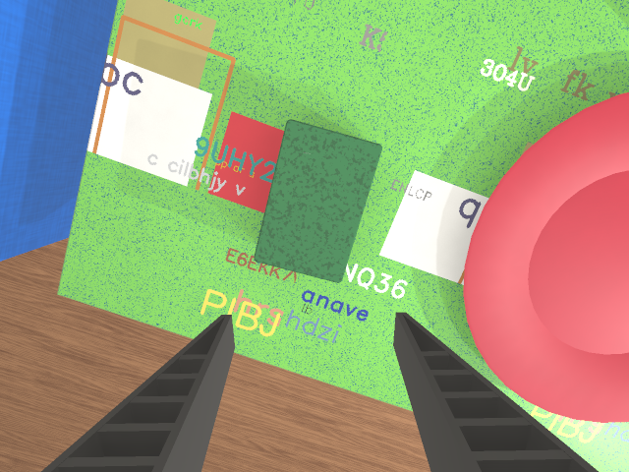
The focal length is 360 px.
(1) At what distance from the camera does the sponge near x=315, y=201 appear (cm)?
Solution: 24.4
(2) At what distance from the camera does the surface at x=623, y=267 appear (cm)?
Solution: 28.7
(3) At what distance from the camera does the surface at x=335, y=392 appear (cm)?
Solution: 104.8
